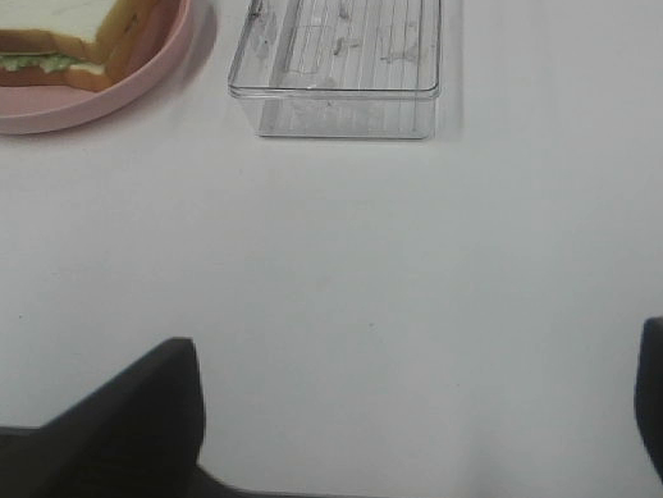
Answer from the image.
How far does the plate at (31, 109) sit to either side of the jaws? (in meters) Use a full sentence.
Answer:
Laterally, the plate lies away from the gripper tips by 0.253 meters left.
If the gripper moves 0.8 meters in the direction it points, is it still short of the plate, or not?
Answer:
no
